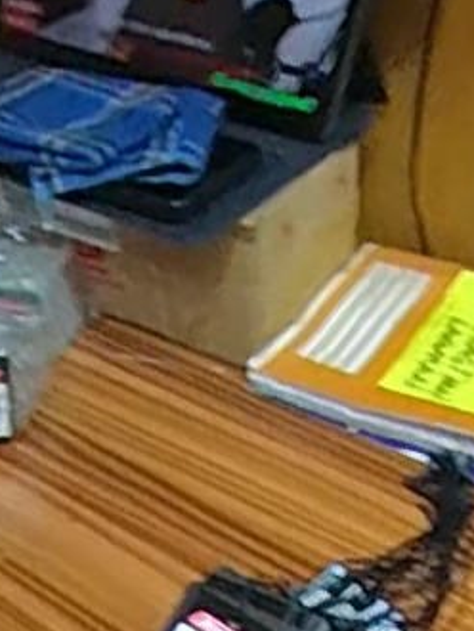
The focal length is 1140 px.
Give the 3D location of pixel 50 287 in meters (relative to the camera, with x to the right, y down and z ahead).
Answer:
(-0.111, -0.016, 0.683)

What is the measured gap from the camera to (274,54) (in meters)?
0.669

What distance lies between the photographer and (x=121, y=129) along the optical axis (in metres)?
0.623

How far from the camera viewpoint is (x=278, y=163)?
0.653 metres

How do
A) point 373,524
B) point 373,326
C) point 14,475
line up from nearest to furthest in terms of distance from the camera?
point 373,524
point 14,475
point 373,326

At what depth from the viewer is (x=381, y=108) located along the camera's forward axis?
68.6 centimetres

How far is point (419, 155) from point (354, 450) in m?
0.195

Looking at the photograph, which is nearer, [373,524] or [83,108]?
[373,524]

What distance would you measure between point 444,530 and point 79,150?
26.3 centimetres

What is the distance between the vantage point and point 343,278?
2.310ft

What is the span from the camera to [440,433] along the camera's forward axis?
0.604 meters

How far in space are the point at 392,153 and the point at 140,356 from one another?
192mm

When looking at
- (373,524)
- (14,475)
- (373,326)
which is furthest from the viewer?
(373,326)

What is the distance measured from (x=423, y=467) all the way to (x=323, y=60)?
9.05 inches

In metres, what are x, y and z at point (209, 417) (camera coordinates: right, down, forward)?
(-0.015, 0.056, 0.627)

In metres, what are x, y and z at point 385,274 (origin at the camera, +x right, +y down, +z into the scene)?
(0.089, -0.024, 0.706)

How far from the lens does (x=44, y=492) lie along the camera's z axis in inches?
23.38

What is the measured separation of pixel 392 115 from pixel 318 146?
0.190 feet

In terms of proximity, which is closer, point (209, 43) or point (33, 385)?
point (33, 385)

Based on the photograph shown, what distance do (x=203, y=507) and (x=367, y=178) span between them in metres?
0.246

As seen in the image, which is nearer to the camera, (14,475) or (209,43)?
(14,475)

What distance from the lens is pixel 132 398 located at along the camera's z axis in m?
0.639

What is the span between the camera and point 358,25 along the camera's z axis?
2.095ft
